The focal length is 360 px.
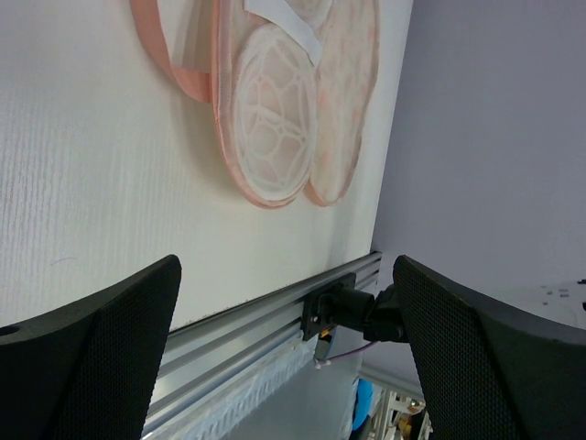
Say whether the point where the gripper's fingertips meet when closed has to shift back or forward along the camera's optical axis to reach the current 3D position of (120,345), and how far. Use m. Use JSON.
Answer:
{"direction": "back", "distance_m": 0.051}

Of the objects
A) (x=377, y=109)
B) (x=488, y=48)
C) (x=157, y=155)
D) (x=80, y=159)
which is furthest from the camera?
(x=488, y=48)

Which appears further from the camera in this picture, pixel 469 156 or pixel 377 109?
pixel 469 156

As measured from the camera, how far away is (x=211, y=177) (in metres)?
0.28

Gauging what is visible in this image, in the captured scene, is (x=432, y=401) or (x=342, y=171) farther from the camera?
(x=342, y=171)

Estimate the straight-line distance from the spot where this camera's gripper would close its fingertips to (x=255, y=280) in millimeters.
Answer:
230

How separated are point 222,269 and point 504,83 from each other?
71.3cm

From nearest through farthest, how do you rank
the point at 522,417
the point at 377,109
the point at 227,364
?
1. the point at 522,417
2. the point at 227,364
3. the point at 377,109

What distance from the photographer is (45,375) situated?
6.8 cm

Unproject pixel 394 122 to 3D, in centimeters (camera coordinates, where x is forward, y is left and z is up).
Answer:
(83.1, -23.2, 23.1)

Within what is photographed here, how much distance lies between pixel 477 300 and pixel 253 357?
338 millimetres

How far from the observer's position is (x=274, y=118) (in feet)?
1.08

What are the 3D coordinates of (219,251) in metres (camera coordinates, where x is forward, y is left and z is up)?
(0.311, 0.064, -0.026)

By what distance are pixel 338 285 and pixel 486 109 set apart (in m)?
0.50

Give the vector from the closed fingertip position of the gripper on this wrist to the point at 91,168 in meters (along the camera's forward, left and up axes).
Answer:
(0.049, 0.109, 0.048)

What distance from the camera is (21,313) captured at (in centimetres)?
18.0

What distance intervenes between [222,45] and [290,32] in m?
0.10

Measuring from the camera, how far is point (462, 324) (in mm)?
93

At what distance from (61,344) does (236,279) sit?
271mm

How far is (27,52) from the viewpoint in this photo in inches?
6.38

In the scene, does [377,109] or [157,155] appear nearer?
[157,155]

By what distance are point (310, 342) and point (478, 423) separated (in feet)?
1.56

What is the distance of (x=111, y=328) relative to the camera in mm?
93

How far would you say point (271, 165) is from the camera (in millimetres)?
330

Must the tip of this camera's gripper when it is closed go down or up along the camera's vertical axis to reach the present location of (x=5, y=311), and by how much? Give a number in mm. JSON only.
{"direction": "down", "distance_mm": 25}

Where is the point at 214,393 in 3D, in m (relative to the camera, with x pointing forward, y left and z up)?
(0.342, 0.076, -0.164)

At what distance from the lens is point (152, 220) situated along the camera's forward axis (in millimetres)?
242
